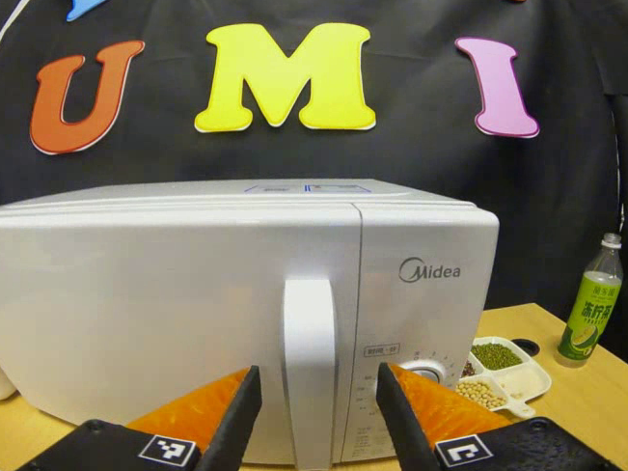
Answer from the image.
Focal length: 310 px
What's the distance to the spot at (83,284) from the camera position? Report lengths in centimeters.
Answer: About 13.3 centimeters.
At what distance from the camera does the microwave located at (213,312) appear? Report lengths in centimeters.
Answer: About 13.9 centimeters.
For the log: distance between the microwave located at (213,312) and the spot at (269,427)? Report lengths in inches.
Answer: About 4.1 inches.
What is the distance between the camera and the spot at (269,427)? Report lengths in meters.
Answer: About 0.163 meters.
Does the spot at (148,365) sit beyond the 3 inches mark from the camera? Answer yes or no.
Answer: Yes.
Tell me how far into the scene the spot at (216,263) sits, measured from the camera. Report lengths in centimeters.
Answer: About 13.3 centimeters.
